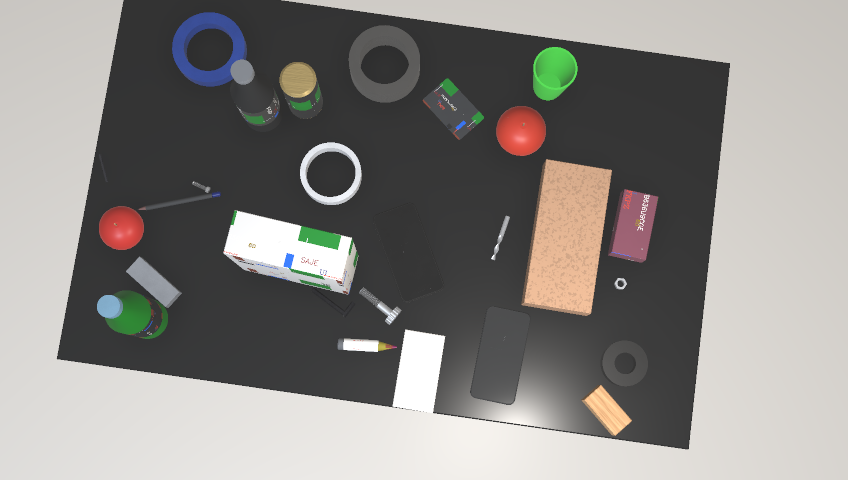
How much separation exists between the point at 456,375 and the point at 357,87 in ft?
1.527

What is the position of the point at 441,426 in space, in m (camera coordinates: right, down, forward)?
(0.036, 0.382, 2.359)

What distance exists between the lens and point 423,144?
177.6cm

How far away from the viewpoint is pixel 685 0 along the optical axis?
249.3 cm

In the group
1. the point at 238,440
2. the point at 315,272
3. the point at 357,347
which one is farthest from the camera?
the point at 238,440

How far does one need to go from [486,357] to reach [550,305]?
0.411ft

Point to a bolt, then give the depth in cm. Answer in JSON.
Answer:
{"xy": [381, 306], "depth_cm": 172.0}

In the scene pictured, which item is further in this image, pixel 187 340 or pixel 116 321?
pixel 187 340

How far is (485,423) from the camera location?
2.361 m

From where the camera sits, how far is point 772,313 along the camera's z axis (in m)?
2.400

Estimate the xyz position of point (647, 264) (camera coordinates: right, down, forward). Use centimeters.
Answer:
(34.0, 3.7, 175.4)

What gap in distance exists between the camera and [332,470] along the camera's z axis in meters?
2.344

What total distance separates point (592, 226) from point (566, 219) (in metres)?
0.040

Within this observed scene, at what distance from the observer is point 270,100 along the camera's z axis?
1.653m

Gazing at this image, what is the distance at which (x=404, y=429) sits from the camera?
7.734 feet

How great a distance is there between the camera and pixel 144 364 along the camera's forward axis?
172.4cm

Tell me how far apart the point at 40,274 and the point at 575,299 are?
1.235 metres

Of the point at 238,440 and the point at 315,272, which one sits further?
the point at 238,440
